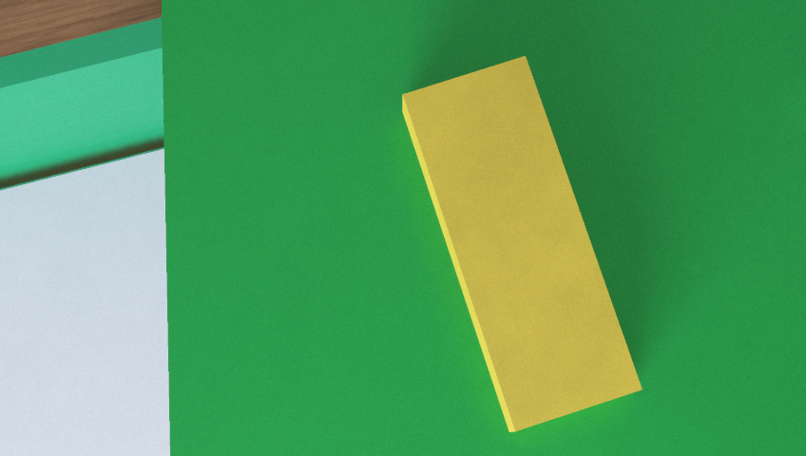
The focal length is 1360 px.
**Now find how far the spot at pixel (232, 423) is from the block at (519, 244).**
It comes to 141 mm.

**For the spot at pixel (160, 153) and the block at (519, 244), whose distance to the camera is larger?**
The spot at pixel (160, 153).

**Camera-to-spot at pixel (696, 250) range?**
Its depth is about 579 mm.

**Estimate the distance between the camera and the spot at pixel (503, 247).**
Approximately 550 mm.

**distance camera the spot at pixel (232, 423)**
Somewhere near 567 mm.

